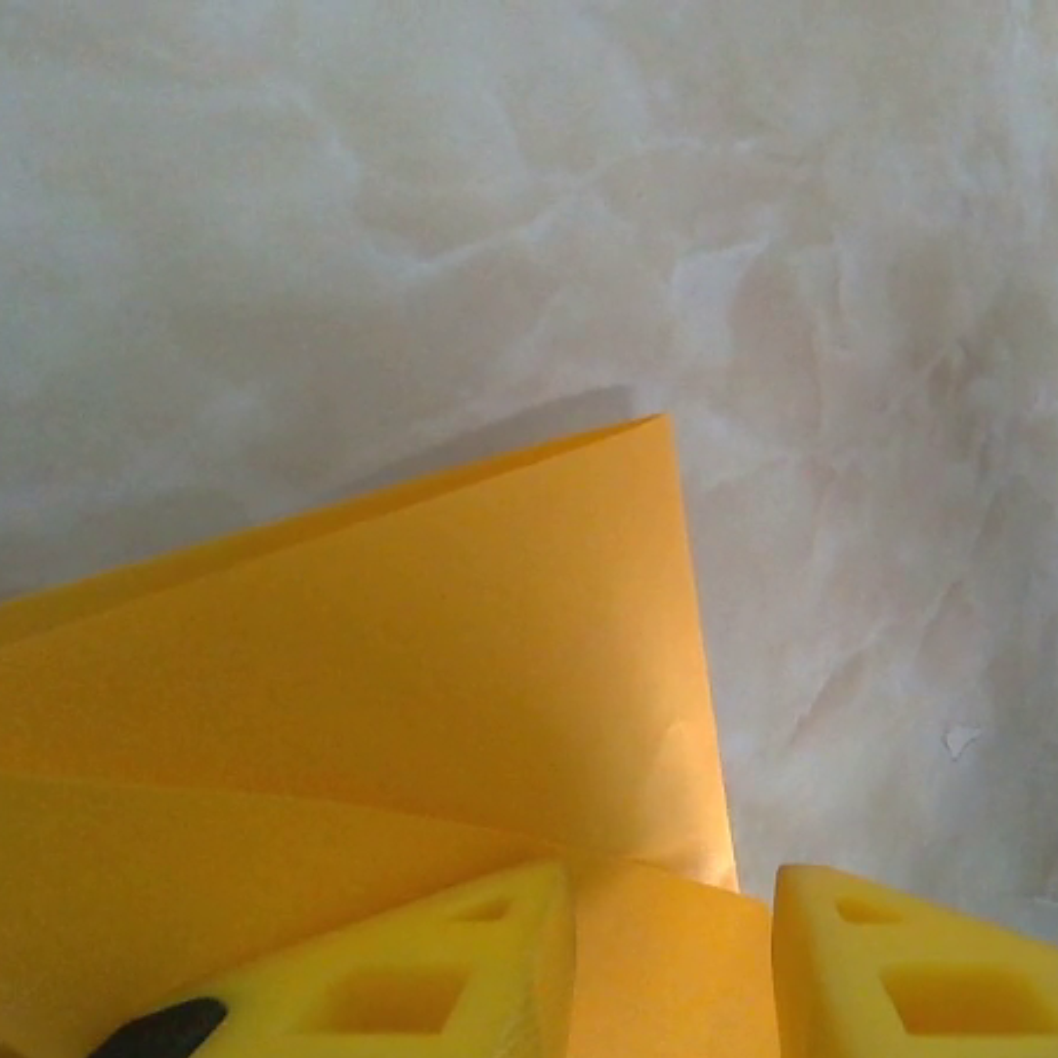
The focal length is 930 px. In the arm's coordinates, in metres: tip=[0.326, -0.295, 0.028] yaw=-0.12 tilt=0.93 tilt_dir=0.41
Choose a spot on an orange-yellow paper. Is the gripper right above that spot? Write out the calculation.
Orange-yellow paper: pixel (222, 751)
Going straight down, the gripper lands at: (590, 881)
Error right in the picture: about -0.040 m
Error up in the picture: about 0.021 m
Picture right, in the arm's axes = (cos(yaw), sin(yaw)) = (cos(-0.12), sin(-0.12)) = (0.993, -0.120)
Picture up, in the arm's axes = (-sin(yaw), cos(yaw)) = (0.120, 0.993)
Move = error right * picture right + error up * picture up = -0.040 * (0.993, -0.120) + 0.021 * (0.120, 0.993) = (-0.037, 0.026) m
Target = tip + move = (0.326, -0.295) + (-0.037, 0.026) = (0.289, -0.269) m
Distance to move = sqrt((-0.037)^2 + 0.026^2) = 0.045 m
Lined up (within 0.02 m)? 0.045 >= 0.02, so no
